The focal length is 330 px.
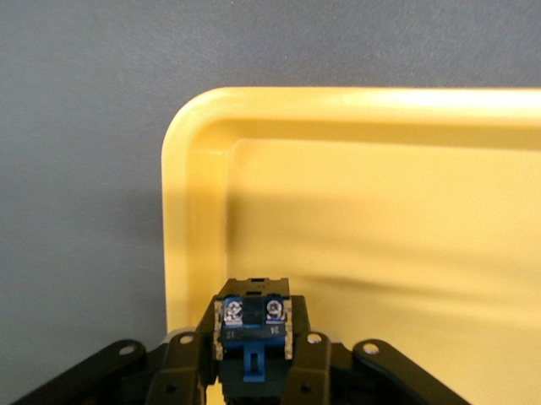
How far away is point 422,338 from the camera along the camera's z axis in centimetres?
18.1

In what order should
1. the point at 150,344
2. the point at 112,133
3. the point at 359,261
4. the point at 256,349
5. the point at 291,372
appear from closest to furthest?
the point at 291,372
the point at 256,349
the point at 359,261
the point at 112,133
the point at 150,344

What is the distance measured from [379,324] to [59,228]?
230 mm

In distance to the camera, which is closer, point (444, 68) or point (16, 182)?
point (444, 68)

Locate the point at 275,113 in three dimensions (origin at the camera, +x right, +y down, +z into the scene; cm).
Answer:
(0.1, -4.2, 15.1)

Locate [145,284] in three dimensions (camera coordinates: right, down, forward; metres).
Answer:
(-0.088, 0.056, 0.226)

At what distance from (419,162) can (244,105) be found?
92 millimetres

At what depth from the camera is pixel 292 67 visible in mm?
175

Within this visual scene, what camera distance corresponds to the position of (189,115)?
157 millimetres

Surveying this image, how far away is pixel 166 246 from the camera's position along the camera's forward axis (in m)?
0.171

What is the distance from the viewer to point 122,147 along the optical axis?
0.693 feet

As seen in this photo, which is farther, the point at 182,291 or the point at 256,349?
the point at 182,291

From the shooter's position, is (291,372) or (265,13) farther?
(265,13)

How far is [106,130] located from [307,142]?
0.436 feet

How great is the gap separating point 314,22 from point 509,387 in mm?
220

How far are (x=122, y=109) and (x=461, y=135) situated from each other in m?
0.193

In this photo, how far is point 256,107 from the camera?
15.2 cm

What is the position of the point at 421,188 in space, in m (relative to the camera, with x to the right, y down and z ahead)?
(0.076, -0.008, 0.167)

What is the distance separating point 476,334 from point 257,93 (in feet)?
0.555

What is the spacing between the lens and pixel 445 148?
0.160 m

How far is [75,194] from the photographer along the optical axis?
0.229 meters

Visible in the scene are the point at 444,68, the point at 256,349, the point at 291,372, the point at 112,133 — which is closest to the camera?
the point at 291,372

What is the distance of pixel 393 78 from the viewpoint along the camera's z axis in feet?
0.535
